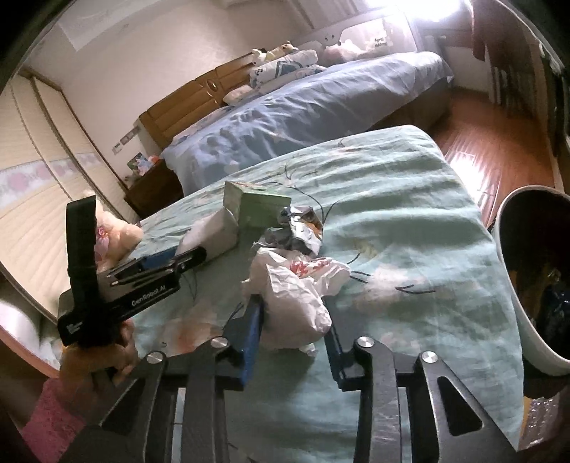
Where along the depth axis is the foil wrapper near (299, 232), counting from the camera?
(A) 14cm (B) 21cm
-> (A)
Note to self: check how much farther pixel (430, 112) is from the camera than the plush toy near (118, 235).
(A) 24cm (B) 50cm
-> (B)
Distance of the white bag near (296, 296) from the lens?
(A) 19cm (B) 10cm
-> (B)
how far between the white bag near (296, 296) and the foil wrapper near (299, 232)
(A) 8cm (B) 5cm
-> (B)
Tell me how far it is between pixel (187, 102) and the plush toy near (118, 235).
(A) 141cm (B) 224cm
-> (B)
